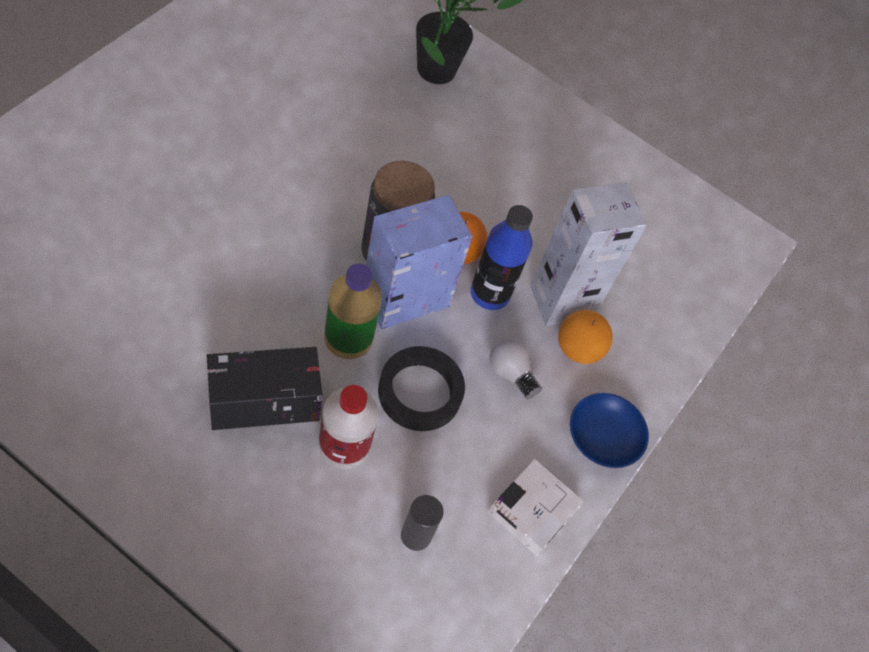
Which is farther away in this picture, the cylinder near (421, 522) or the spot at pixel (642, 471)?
spot at pixel (642, 471)

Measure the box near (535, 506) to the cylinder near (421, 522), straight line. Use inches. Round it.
6

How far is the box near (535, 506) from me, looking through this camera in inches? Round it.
46

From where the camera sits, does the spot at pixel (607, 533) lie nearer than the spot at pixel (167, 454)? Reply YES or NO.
NO

